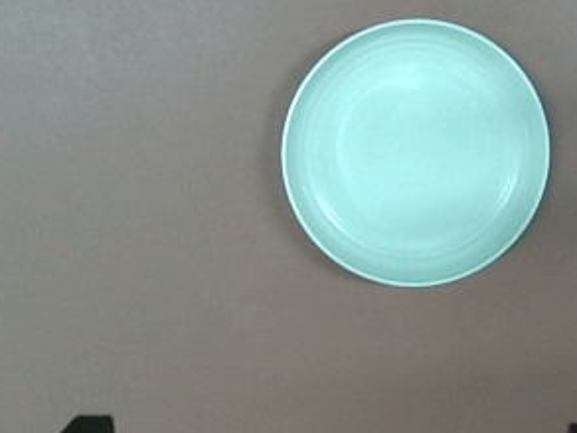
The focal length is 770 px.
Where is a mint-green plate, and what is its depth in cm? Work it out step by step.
Pixel: (415, 139)
Opposite edges: (283, 153), (548, 153)
Size in pixels = 548 - 283 = 265 px
True size ≈ 17.8 cm
Depth = focal length * true size / size in pixels = 770 * 17.8 / 265 = 51.7 cm
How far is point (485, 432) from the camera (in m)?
0.561
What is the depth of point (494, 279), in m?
0.544
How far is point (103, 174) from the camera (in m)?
0.530
